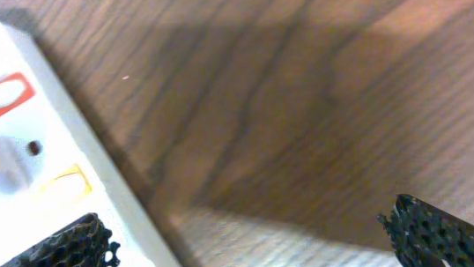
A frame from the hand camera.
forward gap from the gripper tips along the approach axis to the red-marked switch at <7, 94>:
5.0 centimetres
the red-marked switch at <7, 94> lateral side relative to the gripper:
left
